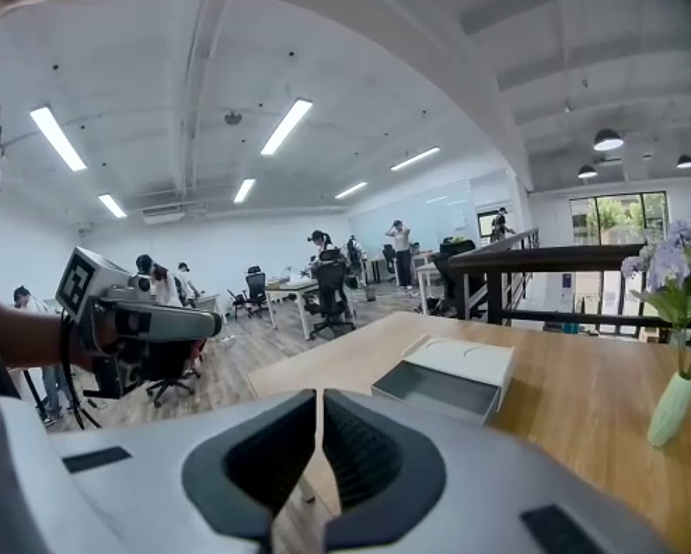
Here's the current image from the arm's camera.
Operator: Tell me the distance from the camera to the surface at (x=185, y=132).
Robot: Approximately 7.7 feet.
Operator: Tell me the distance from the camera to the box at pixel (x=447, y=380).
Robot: Approximately 1.5 feet.
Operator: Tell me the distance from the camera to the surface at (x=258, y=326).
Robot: Approximately 12.7 feet.
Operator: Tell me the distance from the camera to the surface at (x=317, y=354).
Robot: Approximately 2.5 feet.
